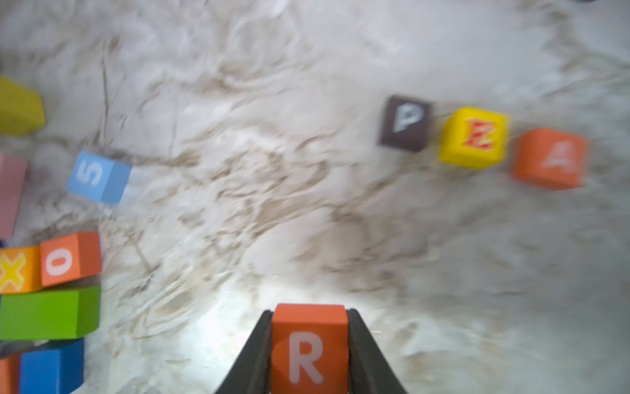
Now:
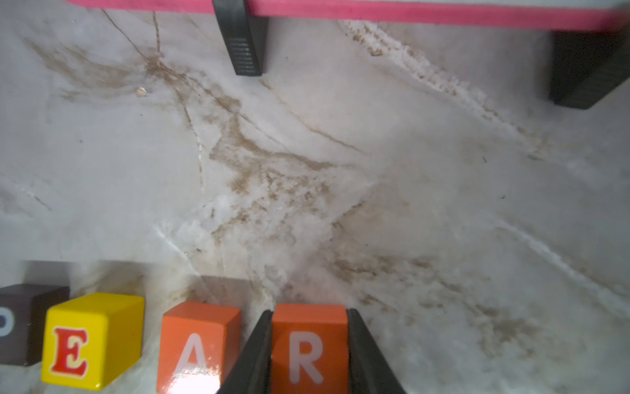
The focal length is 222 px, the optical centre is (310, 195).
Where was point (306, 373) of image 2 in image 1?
moved
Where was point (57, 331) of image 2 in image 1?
[468, 121]
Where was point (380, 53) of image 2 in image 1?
out of view
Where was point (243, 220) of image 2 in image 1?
[566, 91]
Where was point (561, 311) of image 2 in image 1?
out of view
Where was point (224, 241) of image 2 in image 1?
[550, 102]
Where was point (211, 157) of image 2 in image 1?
[543, 47]
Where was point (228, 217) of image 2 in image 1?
[555, 88]
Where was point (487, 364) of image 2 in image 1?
out of view
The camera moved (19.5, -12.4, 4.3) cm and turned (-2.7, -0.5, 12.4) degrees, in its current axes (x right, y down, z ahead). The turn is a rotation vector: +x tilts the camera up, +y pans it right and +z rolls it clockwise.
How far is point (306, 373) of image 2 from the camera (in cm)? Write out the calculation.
Same point in image 1: it moved, so can't triangulate
Depth ~ 8.3 cm
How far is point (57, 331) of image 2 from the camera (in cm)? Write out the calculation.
Same point in image 1: (468, 121)
Lens distortion: small, but non-square pixels can throw off triangulation
Depth ~ 9.3 cm
